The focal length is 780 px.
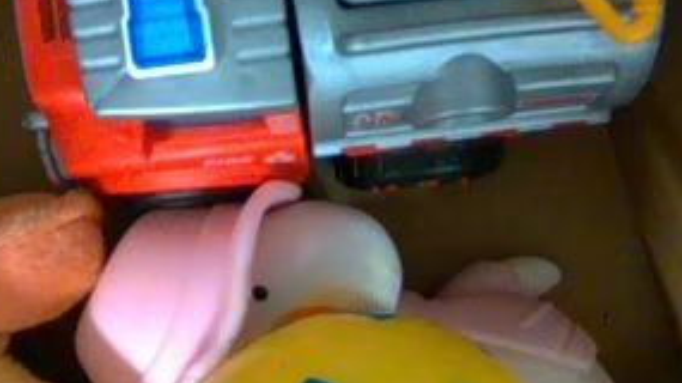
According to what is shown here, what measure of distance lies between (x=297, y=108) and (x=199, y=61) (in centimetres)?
1.5

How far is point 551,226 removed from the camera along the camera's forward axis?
17.1cm

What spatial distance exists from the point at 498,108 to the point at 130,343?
68 millimetres

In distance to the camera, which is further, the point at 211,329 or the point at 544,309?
the point at 544,309

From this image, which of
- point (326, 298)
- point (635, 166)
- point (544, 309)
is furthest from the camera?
point (635, 166)

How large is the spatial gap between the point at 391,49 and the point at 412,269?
0.075 m

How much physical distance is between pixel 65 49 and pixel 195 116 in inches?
1.17

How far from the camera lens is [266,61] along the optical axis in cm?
10.3

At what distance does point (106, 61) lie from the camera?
0.105 m

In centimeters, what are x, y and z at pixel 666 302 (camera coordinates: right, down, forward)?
(7.2, 2.4, 16.9)

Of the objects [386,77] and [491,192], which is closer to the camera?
[386,77]

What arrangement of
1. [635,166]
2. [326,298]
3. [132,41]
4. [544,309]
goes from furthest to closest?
[635,166], [544,309], [326,298], [132,41]

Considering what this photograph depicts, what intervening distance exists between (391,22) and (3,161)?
103mm

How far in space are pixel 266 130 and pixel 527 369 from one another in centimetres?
5.9

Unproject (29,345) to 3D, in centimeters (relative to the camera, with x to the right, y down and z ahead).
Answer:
(-5.8, 2.9, 14.3)

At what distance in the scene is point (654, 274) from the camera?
16.9 centimetres

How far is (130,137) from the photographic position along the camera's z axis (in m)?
0.124

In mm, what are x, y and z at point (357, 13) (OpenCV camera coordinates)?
(2, -23, 104)

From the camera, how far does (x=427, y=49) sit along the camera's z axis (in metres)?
0.104

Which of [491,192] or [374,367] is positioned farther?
[491,192]

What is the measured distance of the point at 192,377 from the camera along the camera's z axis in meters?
0.116

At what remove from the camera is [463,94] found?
110 mm

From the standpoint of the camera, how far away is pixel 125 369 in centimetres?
12.5
